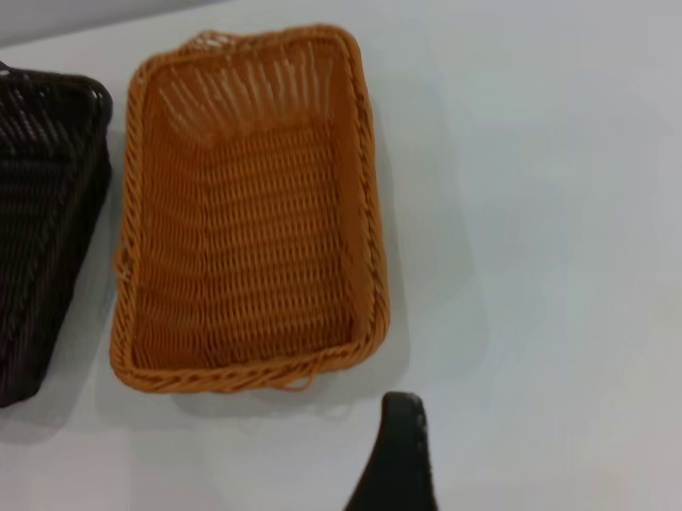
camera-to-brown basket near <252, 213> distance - 0.57 metres
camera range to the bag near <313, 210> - can't see any bag
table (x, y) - <555, 213>
